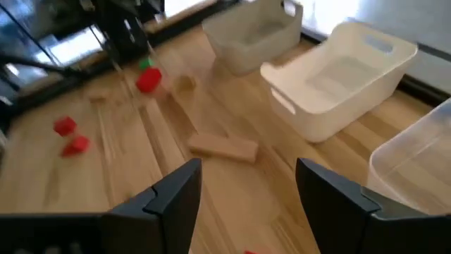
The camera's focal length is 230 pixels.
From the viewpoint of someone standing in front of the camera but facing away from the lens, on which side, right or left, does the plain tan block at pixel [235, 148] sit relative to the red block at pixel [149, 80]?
right
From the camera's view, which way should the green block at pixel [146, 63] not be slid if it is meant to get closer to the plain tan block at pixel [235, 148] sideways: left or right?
left
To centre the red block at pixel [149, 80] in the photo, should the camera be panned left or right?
left
